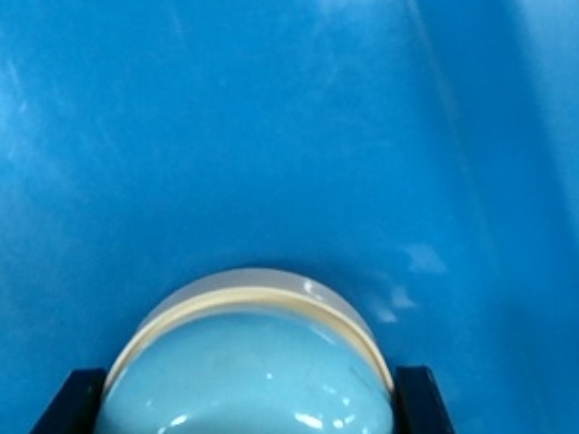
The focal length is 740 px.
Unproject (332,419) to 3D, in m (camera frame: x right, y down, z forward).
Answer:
(0.007, 0.033, 0.127)

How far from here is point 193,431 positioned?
0.125 metres

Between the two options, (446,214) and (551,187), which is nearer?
(551,187)

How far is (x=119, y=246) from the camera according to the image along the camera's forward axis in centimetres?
16.4

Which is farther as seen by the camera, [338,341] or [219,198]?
[219,198]

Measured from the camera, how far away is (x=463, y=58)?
0.148 meters

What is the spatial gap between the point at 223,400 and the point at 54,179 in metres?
0.065

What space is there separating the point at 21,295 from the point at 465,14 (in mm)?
113

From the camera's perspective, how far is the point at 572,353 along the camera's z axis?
0.151 m

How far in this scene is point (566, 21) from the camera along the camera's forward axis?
129 mm

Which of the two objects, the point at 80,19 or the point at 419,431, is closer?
the point at 419,431

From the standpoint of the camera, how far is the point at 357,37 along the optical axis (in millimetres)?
156

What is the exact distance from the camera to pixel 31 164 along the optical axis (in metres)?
0.160

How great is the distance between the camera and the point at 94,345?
0.169m

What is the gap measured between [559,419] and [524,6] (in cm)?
9.1

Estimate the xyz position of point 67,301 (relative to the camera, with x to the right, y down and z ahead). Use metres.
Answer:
(-0.049, 0.018, 0.166)

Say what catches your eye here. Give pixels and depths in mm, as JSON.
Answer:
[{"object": "blue bell", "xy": [246, 433], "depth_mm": 125}]

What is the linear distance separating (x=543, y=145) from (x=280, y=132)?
2.17 inches
